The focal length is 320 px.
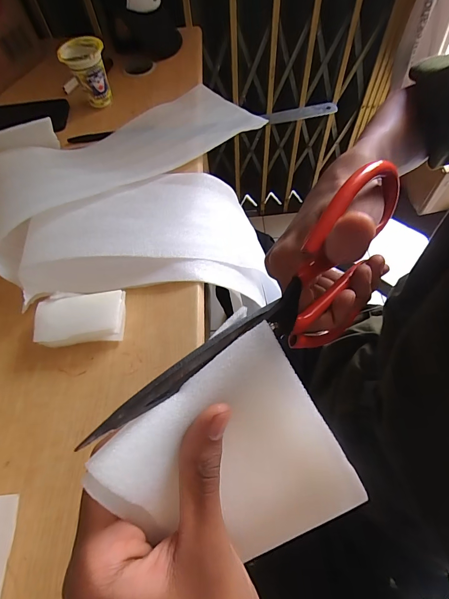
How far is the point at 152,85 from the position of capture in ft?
2.04

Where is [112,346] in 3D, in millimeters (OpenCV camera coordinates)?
(-126, 53, 363)

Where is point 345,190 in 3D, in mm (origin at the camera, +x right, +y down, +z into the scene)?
(64, -57, 171)

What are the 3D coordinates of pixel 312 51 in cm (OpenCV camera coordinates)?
(25.5, -71.5, 93.3)

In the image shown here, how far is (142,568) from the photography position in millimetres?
127

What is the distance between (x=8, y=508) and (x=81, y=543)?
220mm

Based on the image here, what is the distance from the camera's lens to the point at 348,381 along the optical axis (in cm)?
41.2

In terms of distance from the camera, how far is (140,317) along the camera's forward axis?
38.0 cm

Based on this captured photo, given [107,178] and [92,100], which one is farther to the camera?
[92,100]

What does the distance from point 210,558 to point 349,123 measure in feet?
4.13

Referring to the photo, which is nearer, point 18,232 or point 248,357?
point 248,357

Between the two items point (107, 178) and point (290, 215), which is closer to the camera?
point (107, 178)

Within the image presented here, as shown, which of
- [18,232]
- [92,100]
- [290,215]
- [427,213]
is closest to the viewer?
[18,232]

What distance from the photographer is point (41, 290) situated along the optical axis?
0.37m

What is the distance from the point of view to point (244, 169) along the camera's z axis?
1.24 metres

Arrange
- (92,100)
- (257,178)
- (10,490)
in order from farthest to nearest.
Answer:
(257,178)
(92,100)
(10,490)

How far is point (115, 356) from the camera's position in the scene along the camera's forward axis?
14.12 inches

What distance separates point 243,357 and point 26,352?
316 millimetres

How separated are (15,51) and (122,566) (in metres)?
0.77

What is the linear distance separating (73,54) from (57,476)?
1.851 ft

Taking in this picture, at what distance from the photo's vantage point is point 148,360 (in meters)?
0.35

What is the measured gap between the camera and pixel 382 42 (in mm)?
904

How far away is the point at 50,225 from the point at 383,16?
3.556ft
